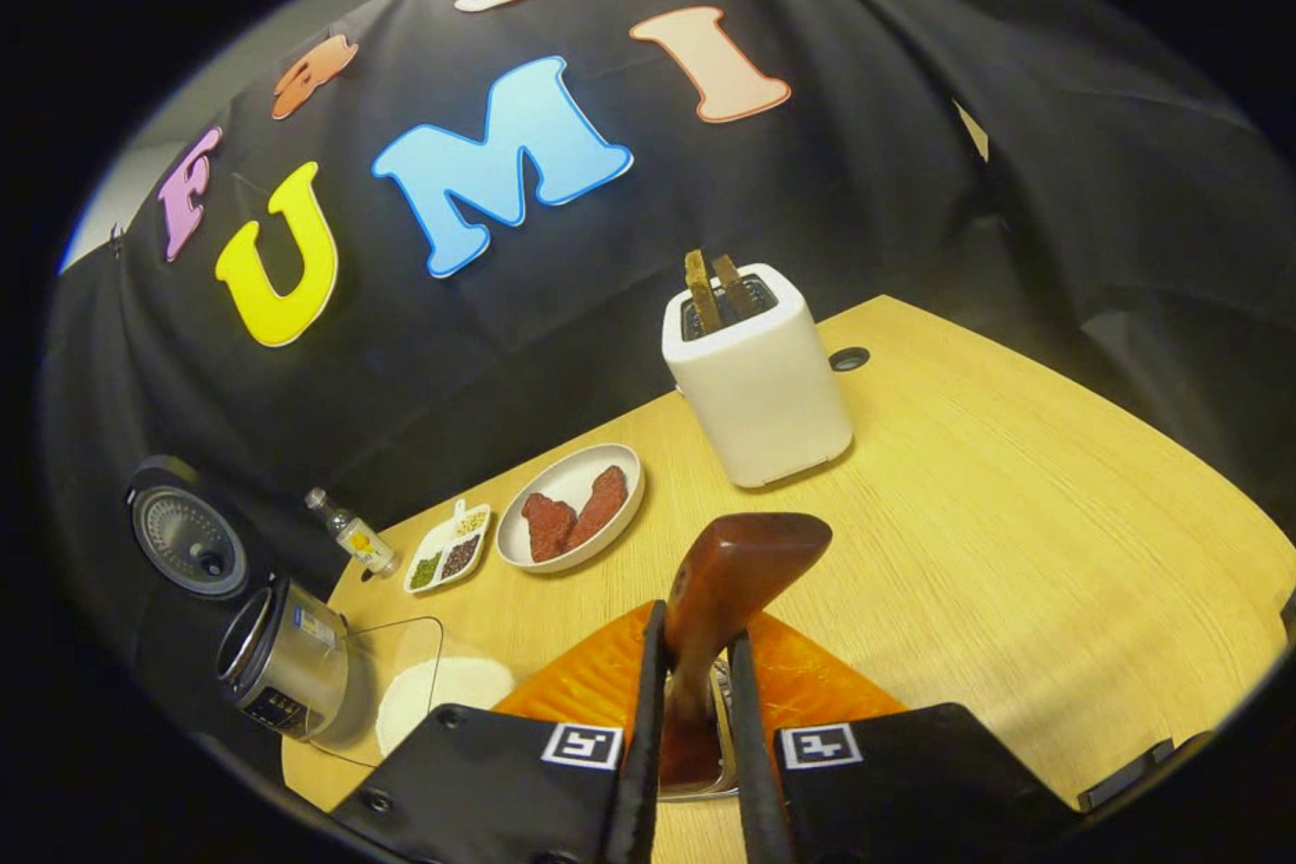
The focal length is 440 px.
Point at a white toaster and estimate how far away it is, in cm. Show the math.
Location: (753, 371)
Opposite edges: (689, 402), (823, 348)
Size in the image = √((823 − 689)² + (402 − 348)²) = 144 px
Real size ≈ 11.2 cm
Depth = focal length × real size ÷ size in the image = 440 × 11.2 ÷ 144 = 34.2 cm
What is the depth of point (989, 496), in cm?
25.9
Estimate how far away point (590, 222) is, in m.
0.58
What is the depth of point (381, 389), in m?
0.63
